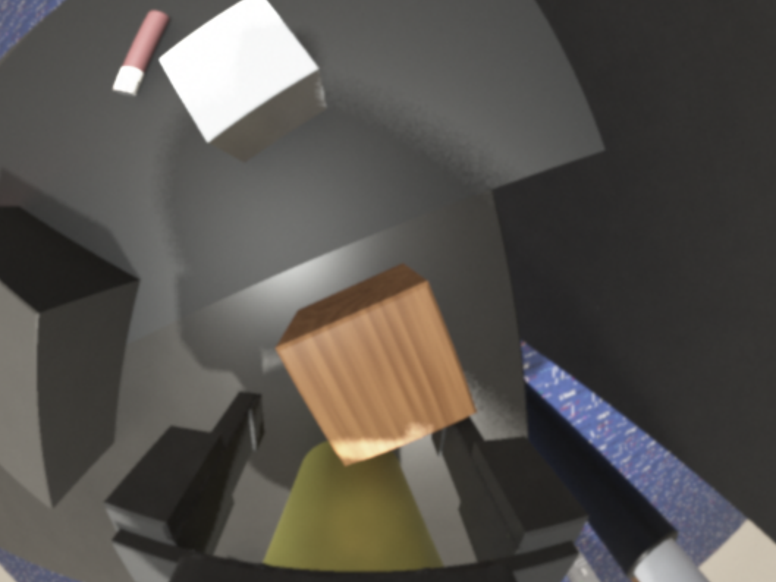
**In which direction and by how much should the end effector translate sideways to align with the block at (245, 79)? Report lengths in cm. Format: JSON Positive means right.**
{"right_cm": -3.6}

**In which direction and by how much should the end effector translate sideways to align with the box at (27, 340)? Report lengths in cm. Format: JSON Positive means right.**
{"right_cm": -12.5}

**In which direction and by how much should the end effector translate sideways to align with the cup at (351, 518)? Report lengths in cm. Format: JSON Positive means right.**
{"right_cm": 0.1}

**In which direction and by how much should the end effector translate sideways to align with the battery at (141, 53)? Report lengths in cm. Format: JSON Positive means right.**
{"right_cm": -11.2}

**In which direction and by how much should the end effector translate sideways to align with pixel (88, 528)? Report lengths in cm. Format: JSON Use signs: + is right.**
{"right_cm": -26.5}

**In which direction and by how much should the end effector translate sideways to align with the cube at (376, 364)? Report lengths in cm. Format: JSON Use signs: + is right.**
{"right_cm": 1.1}

